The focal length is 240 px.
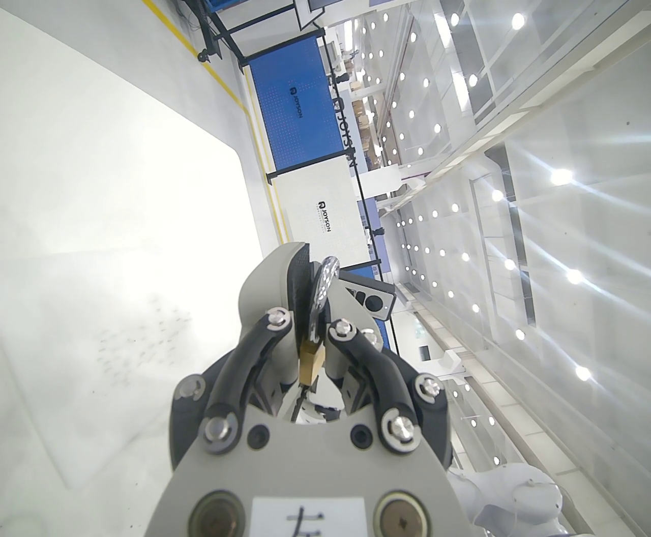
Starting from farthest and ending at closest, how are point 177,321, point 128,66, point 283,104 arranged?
point 283,104, point 128,66, point 177,321

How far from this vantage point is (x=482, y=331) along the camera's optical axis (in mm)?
6944

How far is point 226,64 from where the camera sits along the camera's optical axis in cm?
248.2

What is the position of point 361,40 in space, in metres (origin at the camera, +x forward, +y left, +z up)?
(6.846, -1.337, 6.750)

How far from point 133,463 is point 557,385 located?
26.038ft

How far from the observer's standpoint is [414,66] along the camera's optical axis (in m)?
6.385

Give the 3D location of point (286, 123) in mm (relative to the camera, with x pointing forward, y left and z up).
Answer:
(2997, 376, 1804)

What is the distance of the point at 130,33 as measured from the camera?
119.2cm

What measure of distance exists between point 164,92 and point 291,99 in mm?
1912

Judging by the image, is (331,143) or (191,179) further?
(331,143)

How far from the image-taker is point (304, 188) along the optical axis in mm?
3120

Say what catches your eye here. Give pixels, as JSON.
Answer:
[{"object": "brass padlock", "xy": [311, 358]}]

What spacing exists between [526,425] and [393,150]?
27.396 feet

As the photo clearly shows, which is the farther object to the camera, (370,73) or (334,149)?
(370,73)

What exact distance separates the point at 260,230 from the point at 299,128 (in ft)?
4.745

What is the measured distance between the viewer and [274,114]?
118.04 inches

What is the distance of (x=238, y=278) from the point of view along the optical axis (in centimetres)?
54.2

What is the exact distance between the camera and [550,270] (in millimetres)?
4864
